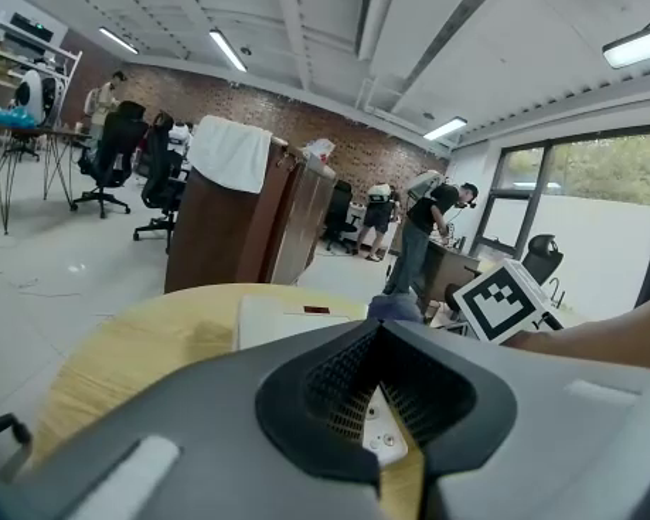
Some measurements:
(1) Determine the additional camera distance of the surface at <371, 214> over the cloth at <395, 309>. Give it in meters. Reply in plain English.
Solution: 2.79 m more distance.
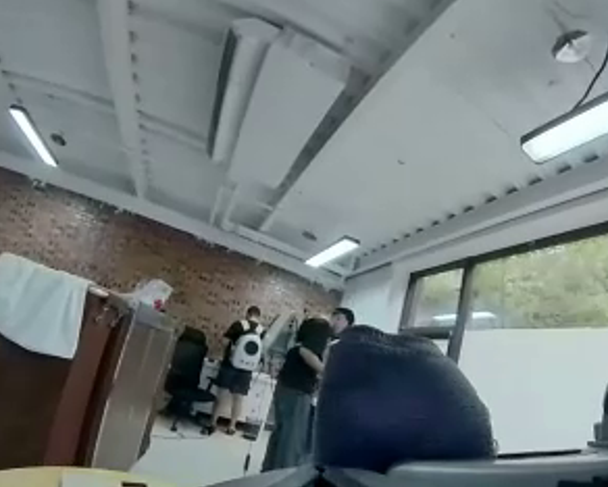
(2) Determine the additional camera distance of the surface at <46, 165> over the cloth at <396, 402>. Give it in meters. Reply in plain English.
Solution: 3.81 m more distance.
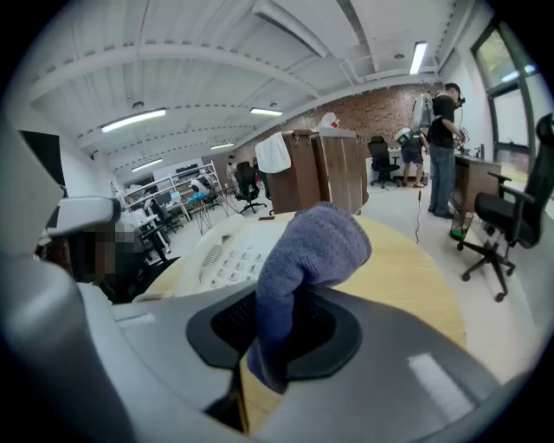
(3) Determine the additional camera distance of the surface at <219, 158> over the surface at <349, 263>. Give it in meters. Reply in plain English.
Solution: 4.78 m more distance.
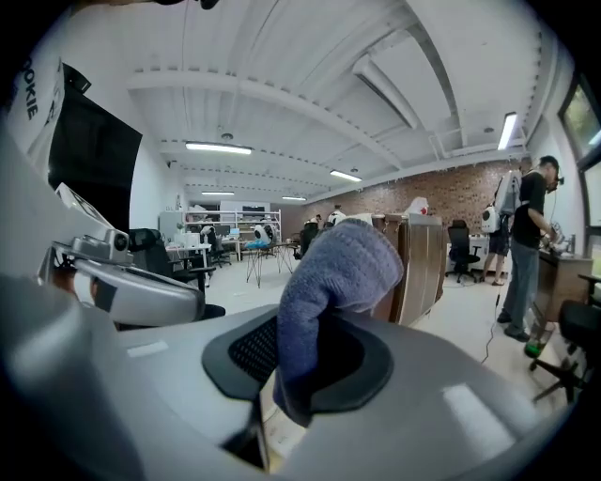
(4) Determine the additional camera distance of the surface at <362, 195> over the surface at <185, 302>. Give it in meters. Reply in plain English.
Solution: 4.47 m more distance.
